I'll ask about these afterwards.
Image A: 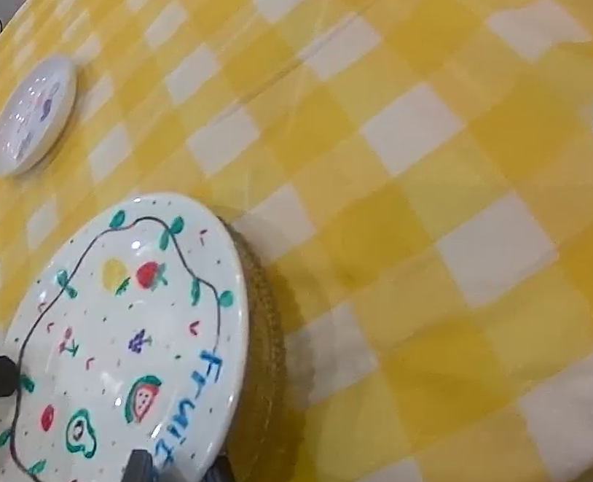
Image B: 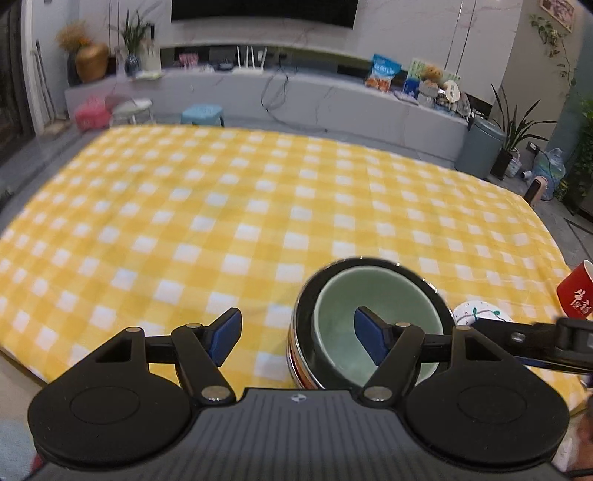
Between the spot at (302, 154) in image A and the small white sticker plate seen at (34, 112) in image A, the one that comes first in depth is the spot at (302, 154) in image A.
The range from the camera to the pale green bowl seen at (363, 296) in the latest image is 0.21 meters.
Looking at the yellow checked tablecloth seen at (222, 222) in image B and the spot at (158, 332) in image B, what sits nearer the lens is the spot at (158, 332) in image B.
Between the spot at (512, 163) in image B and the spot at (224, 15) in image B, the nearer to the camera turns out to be the spot at (224, 15) in image B.
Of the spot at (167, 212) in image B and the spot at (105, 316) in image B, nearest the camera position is the spot at (105, 316) in image B.
